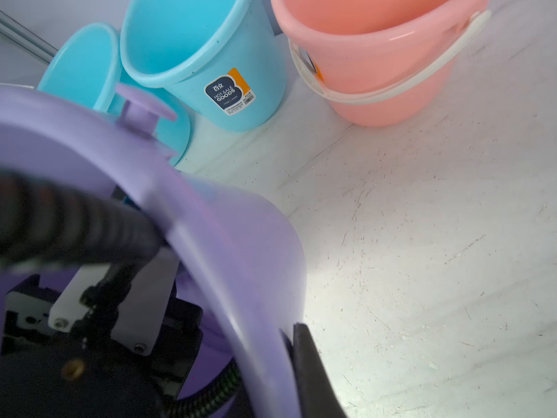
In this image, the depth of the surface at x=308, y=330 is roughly 8.8 centimetres.
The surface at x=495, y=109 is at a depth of 29.1 centimetres.
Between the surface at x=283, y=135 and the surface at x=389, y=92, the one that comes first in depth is the surface at x=389, y=92.
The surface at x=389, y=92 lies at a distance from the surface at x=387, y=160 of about 12.1 centimetres.
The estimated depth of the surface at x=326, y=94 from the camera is 27.8 centimetres.
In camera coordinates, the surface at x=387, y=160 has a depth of 33.1 centimetres.
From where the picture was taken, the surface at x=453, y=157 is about 29.9 centimetres away.
